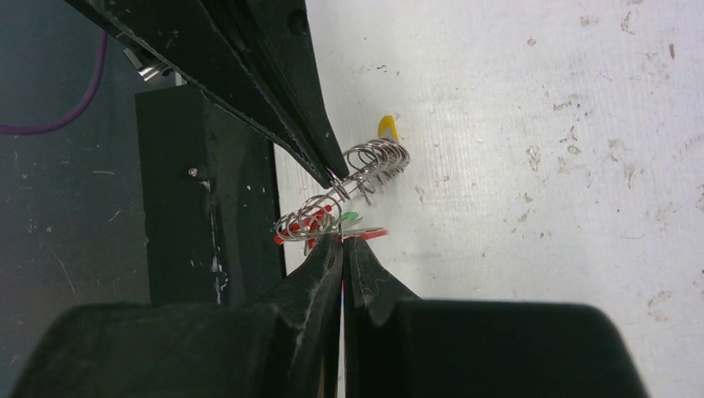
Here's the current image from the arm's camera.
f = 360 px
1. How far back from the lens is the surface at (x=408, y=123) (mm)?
about 320 millimeters
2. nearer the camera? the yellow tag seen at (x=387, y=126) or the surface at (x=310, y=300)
the surface at (x=310, y=300)
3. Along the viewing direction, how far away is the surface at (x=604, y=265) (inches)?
about 11.4 inches
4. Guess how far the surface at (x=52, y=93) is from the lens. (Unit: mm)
about 375 millimeters
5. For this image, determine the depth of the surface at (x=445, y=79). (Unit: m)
about 0.318 meters
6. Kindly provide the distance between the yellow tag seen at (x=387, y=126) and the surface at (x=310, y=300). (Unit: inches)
about 10.1 inches
